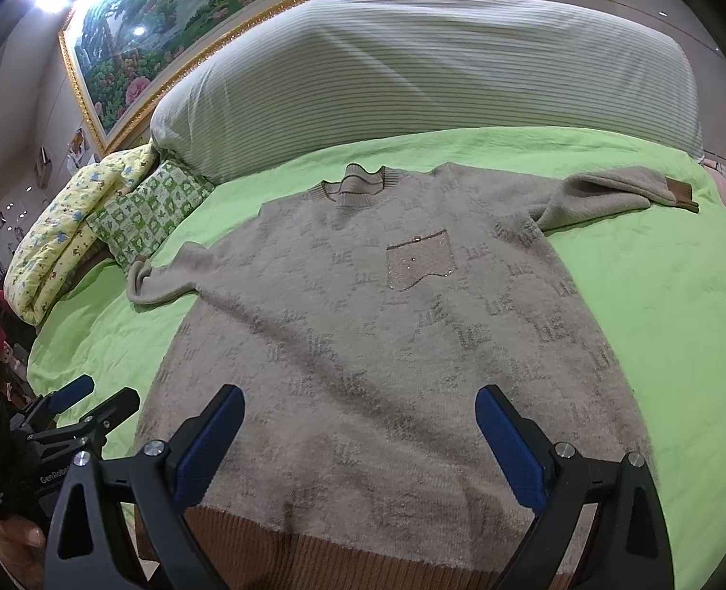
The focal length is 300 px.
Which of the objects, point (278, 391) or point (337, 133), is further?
point (337, 133)

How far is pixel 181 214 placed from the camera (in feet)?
2.194

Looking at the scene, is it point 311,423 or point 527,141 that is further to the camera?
point 527,141

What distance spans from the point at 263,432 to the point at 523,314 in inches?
8.75

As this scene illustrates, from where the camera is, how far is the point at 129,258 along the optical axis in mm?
594

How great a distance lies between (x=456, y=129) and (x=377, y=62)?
188 millimetres

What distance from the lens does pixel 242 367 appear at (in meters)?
0.253

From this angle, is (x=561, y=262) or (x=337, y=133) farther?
(x=337, y=133)

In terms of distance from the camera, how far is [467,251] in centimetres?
28.8

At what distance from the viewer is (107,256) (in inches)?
22.82

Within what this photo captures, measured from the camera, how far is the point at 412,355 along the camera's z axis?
0.224 meters

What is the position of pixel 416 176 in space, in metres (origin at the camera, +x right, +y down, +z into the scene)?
(0.084, -0.186, 0.433)

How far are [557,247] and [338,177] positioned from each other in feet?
1.269

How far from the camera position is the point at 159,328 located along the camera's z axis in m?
0.365

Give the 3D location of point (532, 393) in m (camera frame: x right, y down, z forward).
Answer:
(0.109, 0.062, 0.159)

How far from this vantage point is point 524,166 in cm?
37.2

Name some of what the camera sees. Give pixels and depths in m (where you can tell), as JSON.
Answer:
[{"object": "sweater", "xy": [386, 348], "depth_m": 0.235}, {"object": "bed", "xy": [650, 300]}, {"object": "framed painting", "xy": [123, 61]}]

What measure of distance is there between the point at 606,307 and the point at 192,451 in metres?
0.293
